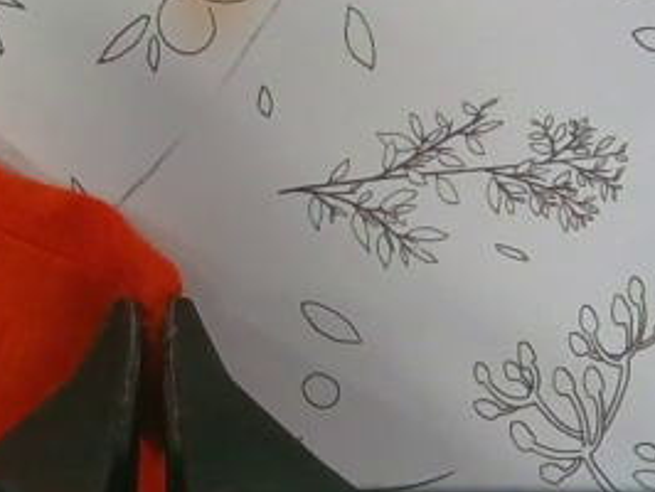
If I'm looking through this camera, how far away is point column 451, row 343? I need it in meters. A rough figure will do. 0.16 meters
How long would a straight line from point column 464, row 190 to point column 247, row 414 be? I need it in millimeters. 73 millimeters
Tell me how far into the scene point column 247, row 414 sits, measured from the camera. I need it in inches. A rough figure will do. 4 inches
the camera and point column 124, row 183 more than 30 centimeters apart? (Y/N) N
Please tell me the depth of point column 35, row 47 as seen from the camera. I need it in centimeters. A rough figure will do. 14 centimeters
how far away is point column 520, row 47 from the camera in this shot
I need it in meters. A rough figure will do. 0.16 meters
